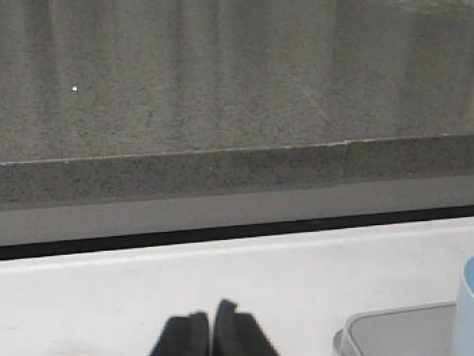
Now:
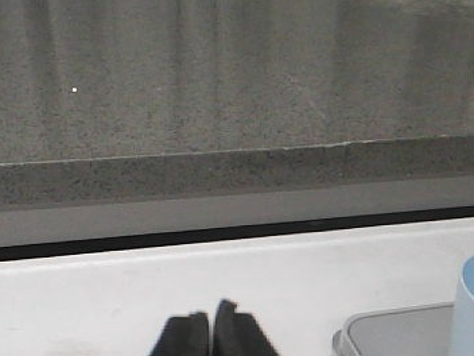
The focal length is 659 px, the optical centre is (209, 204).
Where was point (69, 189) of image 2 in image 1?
[70, 188]
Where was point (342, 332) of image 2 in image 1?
[343, 331]
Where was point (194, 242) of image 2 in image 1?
[195, 241]
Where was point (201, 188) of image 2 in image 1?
[202, 187]
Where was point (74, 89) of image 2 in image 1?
[75, 88]
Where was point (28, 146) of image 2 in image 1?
[29, 145]
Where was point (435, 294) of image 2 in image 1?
[436, 294]
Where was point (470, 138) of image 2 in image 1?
[471, 137]
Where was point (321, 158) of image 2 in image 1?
[322, 157]
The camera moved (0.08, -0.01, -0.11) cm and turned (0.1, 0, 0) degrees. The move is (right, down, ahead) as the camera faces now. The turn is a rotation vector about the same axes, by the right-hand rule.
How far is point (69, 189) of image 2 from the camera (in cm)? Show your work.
Same point in image 1: (70, 188)
Lens distortion: small
With the camera's turn undone = (70, 188) rotated by (-0.1, 0, 0) degrees = (70, 189)
Parallax in x = 70 - 69 = 1 px, too small to triangulate
Estimated depth ~ 54.9 cm
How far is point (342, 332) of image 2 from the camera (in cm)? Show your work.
Same point in image 1: (343, 331)
Lens distortion: small
With the camera's turn undone = (343, 331) rotated by (-0.1, 0, 0) degrees = (343, 332)
Parallax in x = 343 - 342 = 1 px, too small to triangulate
Estimated depth ~ 46.4 cm
